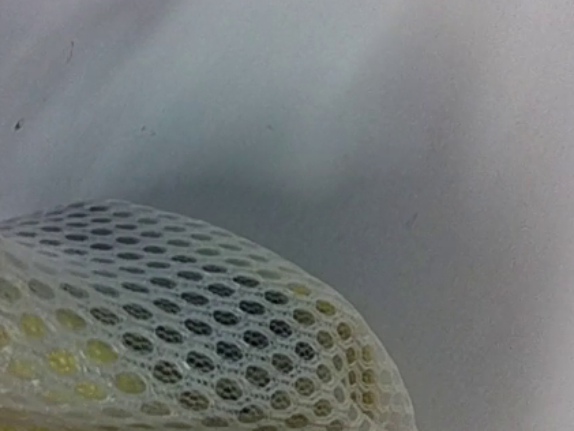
Of the two, point <130, 109> and point <329, 265>, the farther is point <130, 109>.
Point <432, 184> lies at roughly 14.9 cm from the camera.
The z-distance from the camera to point <468, 198> is 14.6 cm.
The camera depth at point <441, 57> is 15.9 cm.
